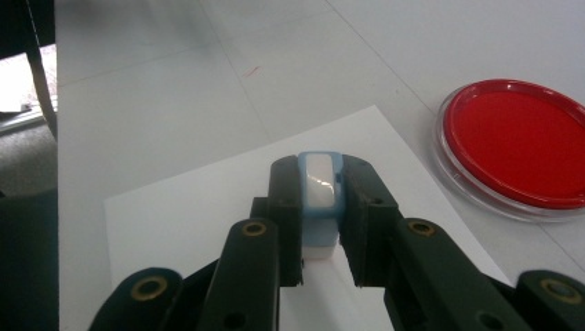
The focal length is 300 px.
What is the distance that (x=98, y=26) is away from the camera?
0.221 meters

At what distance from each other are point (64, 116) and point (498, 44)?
0.921ft

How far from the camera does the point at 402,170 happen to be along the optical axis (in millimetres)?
151

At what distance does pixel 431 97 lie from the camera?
0.177m

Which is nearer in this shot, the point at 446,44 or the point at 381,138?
the point at 381,138

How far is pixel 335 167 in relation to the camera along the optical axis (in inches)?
3.73

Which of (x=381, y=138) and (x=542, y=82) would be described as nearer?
(x=381, y=138)

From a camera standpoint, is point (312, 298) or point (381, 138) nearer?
point (312, 298)

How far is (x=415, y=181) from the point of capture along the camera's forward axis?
0.147 meters

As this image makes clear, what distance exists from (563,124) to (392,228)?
137mm

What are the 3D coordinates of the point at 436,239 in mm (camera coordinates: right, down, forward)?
(32, 17, 67)

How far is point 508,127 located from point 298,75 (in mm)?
118

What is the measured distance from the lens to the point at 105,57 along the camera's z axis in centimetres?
20.3

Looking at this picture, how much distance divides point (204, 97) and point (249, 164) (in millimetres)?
57

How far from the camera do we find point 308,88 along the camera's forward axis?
183mm

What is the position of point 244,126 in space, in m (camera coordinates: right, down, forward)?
(-0.026, -0.022, 0.168)

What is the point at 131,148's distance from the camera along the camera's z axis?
161mm

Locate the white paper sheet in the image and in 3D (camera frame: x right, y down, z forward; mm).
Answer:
(207, 207), at (-40, 20, 141)

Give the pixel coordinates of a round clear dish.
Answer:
(515, 145)
